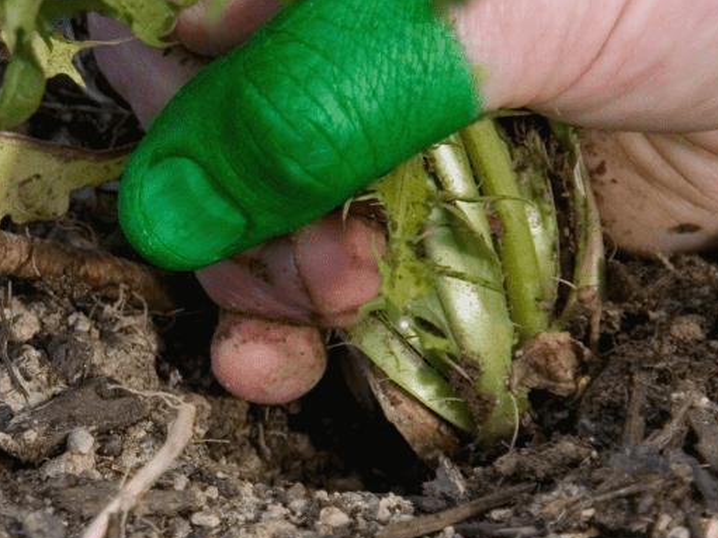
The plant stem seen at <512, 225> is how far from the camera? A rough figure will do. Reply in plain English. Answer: It's about 27 cm away.
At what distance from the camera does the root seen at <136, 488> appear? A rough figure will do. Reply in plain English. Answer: 21 cm or so.
